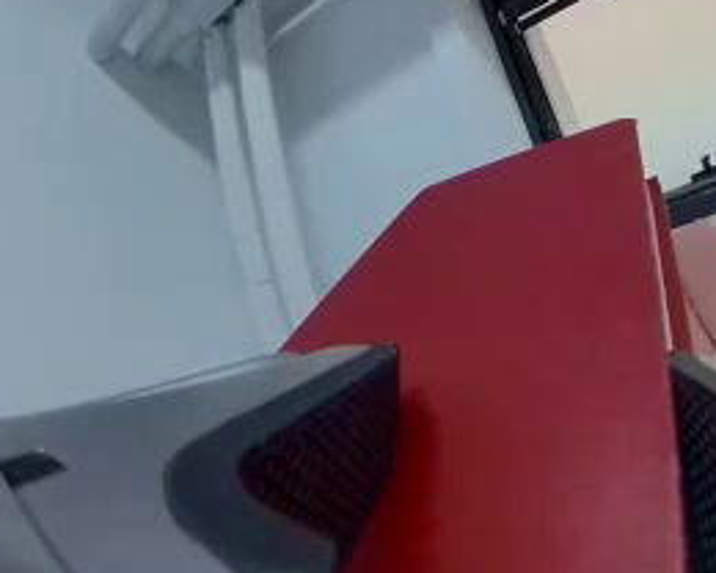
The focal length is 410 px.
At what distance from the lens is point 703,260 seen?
64.0 centimetres

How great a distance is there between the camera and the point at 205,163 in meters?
1.610

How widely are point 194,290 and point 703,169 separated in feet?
5.375

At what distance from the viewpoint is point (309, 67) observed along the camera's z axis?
131.2 cm

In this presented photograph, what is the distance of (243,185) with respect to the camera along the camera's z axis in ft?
4.203

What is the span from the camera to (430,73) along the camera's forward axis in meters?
1.003

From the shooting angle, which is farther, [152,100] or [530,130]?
[152,100]

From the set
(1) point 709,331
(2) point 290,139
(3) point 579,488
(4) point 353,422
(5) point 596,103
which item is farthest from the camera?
(2) point 290,139

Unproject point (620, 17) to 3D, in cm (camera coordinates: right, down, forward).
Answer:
(71.5, -76.0, 84.8)

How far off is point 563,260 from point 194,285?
4.999 feet

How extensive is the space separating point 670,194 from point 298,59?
50.66 inches

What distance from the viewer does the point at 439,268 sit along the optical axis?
0.457ft

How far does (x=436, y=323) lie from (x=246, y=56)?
4.380ft

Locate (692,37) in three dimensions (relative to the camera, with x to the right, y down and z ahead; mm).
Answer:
(882, -657, 731)

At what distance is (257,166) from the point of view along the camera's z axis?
1214mm

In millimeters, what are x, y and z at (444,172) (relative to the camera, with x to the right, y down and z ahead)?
(213, -290, 1043)

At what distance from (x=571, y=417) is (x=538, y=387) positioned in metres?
0.012

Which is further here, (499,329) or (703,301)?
(703,301)

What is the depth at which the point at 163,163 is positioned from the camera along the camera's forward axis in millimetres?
1492

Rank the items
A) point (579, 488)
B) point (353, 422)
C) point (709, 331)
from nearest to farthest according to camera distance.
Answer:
point (579, 488) → point (353, 422) → point (709, 331)

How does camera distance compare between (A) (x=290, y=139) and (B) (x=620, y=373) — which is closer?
(B) (x=620, y=373)

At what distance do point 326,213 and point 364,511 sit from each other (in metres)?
1.306

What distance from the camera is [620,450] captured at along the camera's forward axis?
0.070 m
